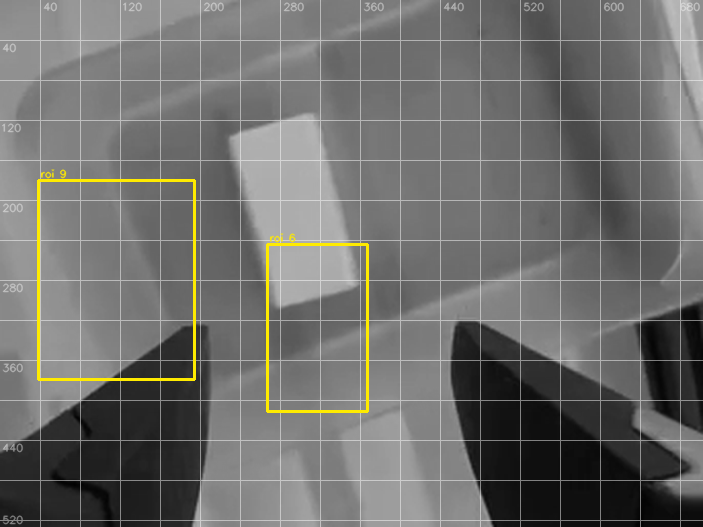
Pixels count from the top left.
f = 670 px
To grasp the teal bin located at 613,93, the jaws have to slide right.
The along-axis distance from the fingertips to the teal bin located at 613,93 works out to 13 cm.
